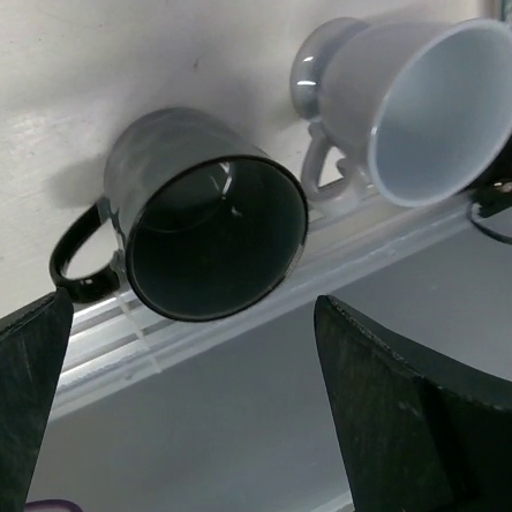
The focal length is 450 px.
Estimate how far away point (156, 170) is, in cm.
19.1
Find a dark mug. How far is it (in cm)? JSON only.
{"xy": [206, 217], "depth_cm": 28.2}
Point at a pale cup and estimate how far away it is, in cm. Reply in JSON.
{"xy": [419, 100], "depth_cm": 24.3}
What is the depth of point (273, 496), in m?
0.561
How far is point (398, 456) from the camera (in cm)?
8.5
